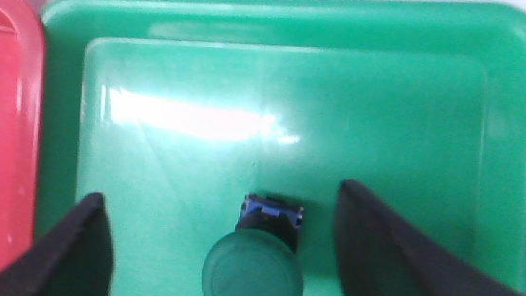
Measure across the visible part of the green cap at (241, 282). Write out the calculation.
Real size ≈ 3.6 cm
Endpoints: (203, 282), (302, 282)
Size in the image = 302 − 203 = 99 px
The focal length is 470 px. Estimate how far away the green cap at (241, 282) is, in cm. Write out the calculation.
Depth = focal length × real size ÷ size in the image = 470 × 3.6 ÷ 99 = 17.1 cm
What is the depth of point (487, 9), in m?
0.20
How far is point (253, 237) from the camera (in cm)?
17.4
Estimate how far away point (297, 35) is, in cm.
23.6
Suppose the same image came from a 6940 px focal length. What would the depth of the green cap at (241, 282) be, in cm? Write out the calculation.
Depth = focal length × real size ÷ size in the image = 6940 × 3.6 ÷ 99 = 252.4 cm
